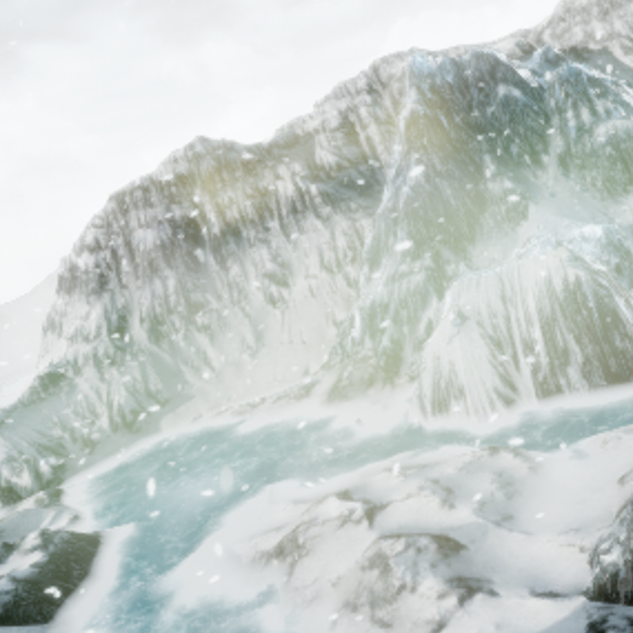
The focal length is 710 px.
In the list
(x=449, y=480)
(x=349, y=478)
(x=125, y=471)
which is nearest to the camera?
(x=449, y=480)

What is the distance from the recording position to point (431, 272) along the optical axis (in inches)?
479

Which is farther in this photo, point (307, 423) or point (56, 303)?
point (56, 303)

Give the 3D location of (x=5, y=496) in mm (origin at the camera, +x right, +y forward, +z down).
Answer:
(-4869, 11806, 2704)

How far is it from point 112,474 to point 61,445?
1.27m

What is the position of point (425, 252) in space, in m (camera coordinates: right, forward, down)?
(1.92, 12.53, -1.20)

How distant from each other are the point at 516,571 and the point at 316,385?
21.4 feet

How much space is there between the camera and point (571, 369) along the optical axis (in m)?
8.39

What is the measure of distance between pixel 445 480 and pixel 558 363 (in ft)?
7.76

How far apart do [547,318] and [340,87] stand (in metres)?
12.4

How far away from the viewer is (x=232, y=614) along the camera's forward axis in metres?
6.86

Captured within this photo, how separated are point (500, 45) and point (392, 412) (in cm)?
1301

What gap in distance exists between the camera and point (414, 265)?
1246cm

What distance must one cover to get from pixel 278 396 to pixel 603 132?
756 cm

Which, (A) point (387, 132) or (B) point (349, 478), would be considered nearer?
(B) point (349, 478)

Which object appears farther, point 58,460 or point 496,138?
point 496,138

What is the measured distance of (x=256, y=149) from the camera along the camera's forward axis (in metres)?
17.4

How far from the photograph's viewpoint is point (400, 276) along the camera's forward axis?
12441mm

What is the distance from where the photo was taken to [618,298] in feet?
27.8

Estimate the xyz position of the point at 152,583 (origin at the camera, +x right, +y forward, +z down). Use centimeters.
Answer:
(-173, 808, 272)

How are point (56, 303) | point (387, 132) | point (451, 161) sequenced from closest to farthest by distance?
point (451, 161) → point (56, 303) → point (387, 132)

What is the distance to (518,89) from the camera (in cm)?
1457

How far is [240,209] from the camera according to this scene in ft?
53.4
